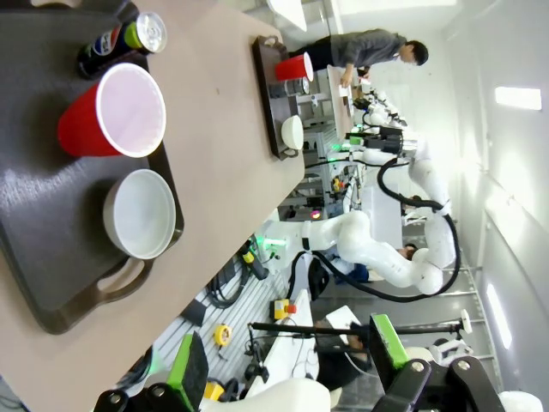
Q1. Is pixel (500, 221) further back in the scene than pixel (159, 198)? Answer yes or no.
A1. yes

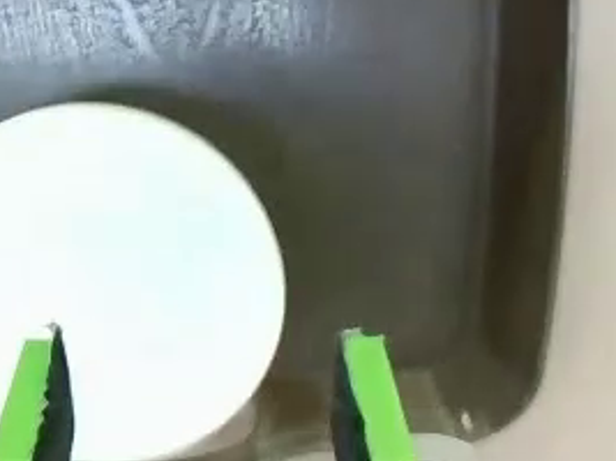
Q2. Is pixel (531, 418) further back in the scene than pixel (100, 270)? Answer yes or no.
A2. yes

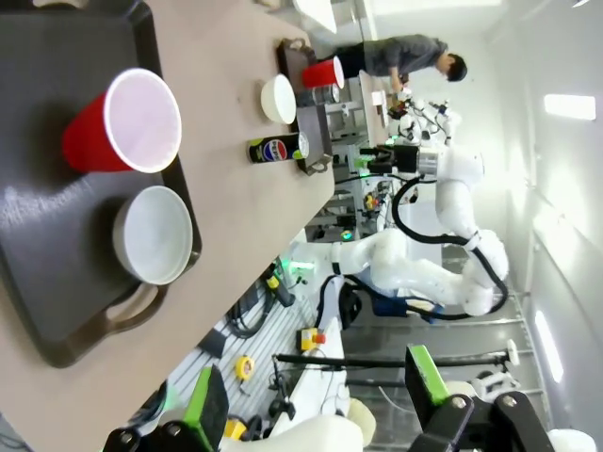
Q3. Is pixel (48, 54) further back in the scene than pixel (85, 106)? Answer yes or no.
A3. no

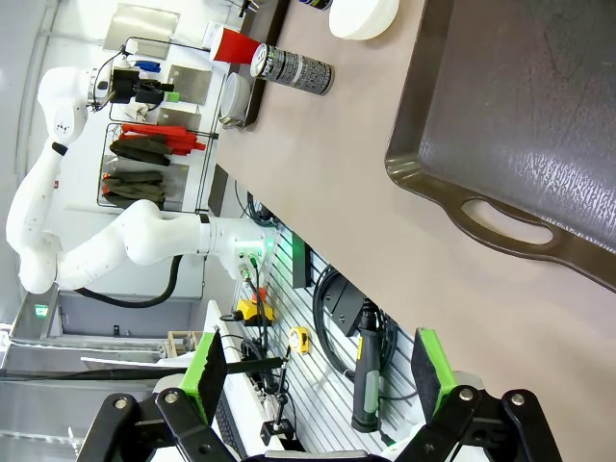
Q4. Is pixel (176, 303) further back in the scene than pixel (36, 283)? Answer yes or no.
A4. yes

